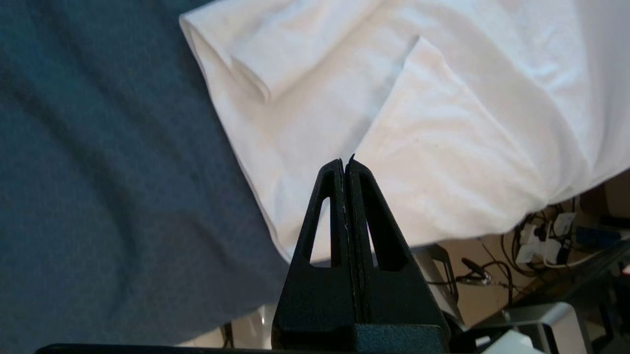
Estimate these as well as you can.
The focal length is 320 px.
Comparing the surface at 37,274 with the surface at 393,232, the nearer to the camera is the surface at 393,232.
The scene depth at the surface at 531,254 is 1081 mm.
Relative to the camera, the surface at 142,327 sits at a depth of 200 mm.
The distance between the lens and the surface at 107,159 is 177 mm.
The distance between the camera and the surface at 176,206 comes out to 192 mm.
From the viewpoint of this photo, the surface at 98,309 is 186 mm away.
